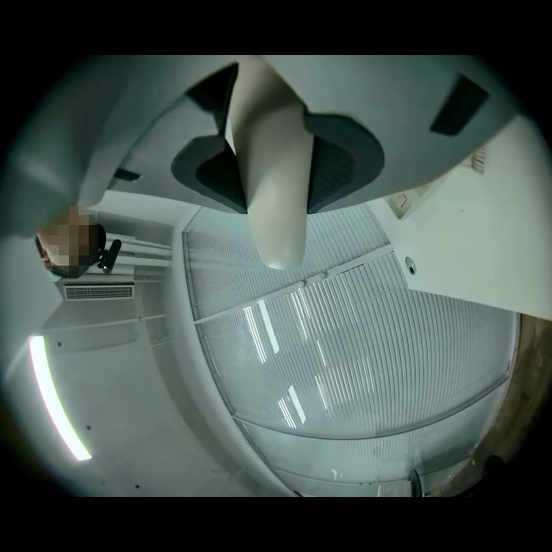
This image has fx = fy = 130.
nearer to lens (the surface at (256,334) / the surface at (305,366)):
The surface at (305,366)
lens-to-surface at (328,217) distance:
582 millimetres
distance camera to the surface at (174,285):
1427 millimetres
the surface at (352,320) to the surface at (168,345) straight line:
2455 millimetres
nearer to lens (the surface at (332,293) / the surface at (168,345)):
The surface at (332,293)
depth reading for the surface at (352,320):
523 millimetres
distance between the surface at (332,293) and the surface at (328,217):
373 millimetres
